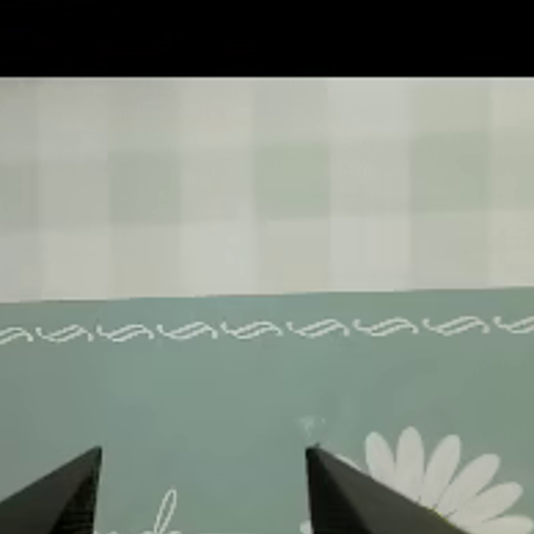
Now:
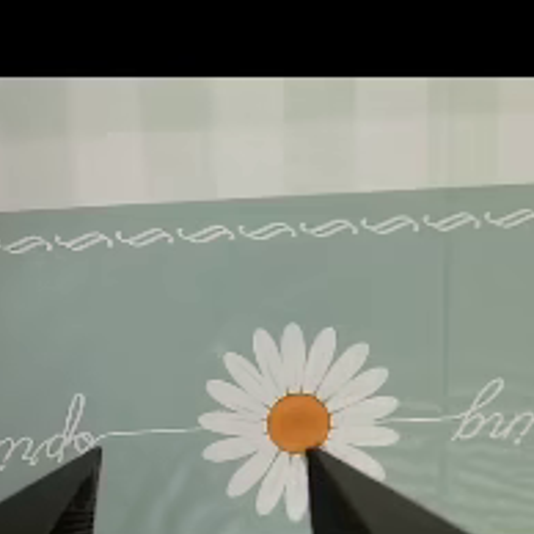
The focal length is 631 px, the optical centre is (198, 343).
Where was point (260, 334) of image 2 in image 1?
[373, 439]
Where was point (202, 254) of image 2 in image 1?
[312, 349]
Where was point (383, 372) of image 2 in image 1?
[517, 489]
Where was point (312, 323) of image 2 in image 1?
[433, 430]
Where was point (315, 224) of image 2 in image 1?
[441, 320]
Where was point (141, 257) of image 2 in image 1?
[246, 349]
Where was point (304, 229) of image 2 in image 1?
[427, 326]
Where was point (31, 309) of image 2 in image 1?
[129, 399]
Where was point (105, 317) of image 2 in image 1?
[205, 411]
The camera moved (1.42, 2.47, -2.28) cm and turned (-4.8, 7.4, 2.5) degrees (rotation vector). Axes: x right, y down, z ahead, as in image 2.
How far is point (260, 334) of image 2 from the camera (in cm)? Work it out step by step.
Match in image 1: (373, 439)
Lens distortion: small
With the camera's turn undone = (373, 439) rotated by (4.8, -7.4, -2.5) degrees = (289, 378)
Shift in y = 378 - 334 = 44 px
Pixels from centre = 378 - 343 = 35 px
Depth = (focal length · move down - pixels from centre · move ahead) / shift = (631 · 2.47 - 35 · (-2.28)) / 44 = (1558.57 - (-79.8)) / 44 = 1638.37 / 44 = 37.2 cm
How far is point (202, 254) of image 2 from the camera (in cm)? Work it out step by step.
Match in image 1: (312, 349)
Lens distortion: small
With the camera's turn undone = (312, 349) rotated by (4.8, -7.4, -2.5) degrees = (229, 293)
Shift in y = 293 - 254 = 39 px
Pixels from centre = 293 - 343 = -50 px
Depth = (focal length · move down - pixels from centre · move ahead) / shift = (631 · 2.47 - (-50) · (-2.28)) / 39 = (1558.57 - 114) / 39 = 1444.57 / 39 = 37.0 cm
